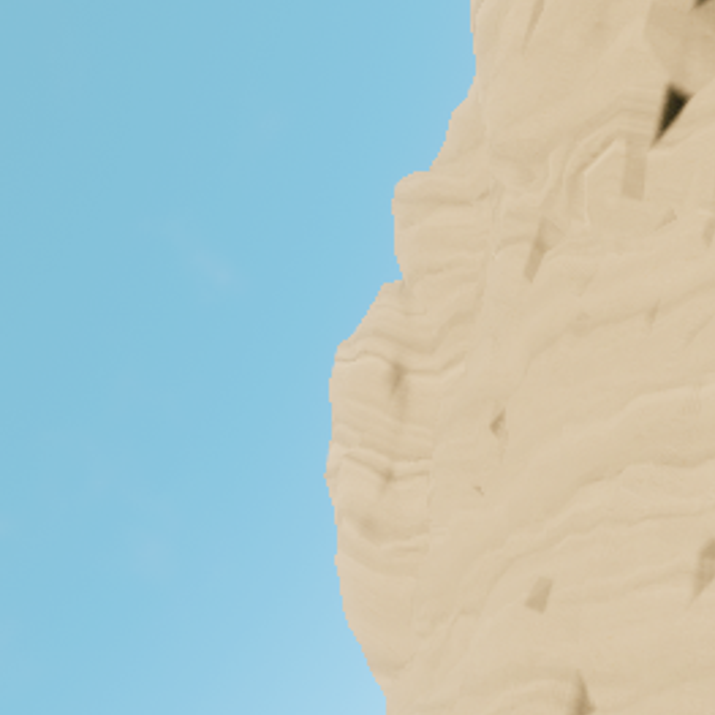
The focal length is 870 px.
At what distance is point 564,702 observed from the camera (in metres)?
11.3

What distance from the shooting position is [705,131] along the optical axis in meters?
16.2

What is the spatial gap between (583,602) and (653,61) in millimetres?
10364

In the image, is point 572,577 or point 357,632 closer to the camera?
point 572,577

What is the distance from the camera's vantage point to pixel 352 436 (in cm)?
2609

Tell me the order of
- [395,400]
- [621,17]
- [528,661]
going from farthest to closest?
[395,400] → [621,17] → [528,661]

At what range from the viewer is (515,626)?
13072 mm

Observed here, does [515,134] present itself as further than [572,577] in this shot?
Yes

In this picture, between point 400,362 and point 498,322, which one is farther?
point 400,362

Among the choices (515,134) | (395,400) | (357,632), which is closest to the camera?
(515,134)

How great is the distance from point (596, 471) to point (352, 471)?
11.7 metres

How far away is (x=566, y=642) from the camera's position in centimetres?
1209

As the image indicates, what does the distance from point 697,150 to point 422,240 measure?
1087cm

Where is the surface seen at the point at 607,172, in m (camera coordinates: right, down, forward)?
(4.67, -3.26, 17.52)

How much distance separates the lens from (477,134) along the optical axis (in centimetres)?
2537

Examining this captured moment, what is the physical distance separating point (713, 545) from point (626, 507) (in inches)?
79.1

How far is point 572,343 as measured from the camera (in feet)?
57.1

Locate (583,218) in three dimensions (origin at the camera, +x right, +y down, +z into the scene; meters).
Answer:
(4.54, -2.59, 18.70)

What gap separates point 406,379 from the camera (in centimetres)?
2583

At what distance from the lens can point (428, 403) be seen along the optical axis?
24.9 meters

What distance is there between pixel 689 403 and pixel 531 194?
25.3 ft

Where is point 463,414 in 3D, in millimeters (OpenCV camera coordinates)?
(2441, 1501, 20462)

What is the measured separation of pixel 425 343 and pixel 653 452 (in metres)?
12.8
